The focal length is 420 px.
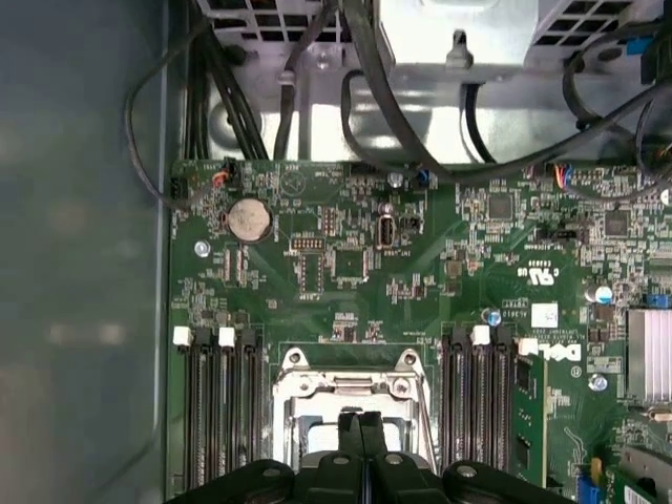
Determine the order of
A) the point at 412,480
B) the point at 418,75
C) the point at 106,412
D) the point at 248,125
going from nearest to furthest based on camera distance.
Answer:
the point at 412,480, the point at 418,75, the point at 106,412, the point at 248,125

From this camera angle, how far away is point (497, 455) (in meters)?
0.200

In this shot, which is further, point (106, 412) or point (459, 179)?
point (459, 179)

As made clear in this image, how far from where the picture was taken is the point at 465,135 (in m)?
0.221

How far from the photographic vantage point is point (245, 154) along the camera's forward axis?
21.7cm

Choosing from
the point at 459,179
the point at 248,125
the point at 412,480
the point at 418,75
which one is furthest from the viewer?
the point at 248,125

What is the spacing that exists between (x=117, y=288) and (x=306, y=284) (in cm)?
8.4

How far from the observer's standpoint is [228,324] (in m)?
0.205

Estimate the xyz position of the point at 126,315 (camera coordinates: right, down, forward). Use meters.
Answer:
(-0.086, 0.024, 0.171)

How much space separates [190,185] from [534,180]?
0.565ft

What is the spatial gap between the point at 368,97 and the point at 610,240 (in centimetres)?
14.4

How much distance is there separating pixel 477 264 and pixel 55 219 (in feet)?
0.578

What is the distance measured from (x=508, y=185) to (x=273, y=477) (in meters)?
0.172

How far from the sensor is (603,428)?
20.4cm

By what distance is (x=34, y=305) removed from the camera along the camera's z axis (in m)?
0.117

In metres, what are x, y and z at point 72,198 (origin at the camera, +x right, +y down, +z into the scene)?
(-0.086, -0.019, 0.135)

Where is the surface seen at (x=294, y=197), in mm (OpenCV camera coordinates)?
(-20, -30, 207)

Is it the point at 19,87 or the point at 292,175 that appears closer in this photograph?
the point at 19,87

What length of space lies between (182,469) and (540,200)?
222mm

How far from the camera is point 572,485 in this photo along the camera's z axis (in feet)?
0.669

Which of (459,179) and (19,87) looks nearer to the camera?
(19,87)

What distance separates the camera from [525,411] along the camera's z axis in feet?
0.612

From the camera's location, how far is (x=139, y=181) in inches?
7.07
